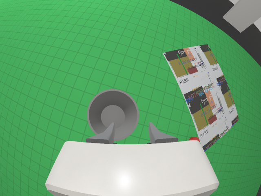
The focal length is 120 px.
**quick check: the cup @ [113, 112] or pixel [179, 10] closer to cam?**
The cup @ [113, 112] is nearer.

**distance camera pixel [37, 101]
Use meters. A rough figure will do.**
Estimated at 0.24 m.

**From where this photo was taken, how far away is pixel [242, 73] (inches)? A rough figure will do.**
Around 14 in.

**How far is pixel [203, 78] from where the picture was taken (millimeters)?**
About 317 mm from the camera.

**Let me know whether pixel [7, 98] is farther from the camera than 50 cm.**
No

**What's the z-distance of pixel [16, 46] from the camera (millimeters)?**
252 mm.

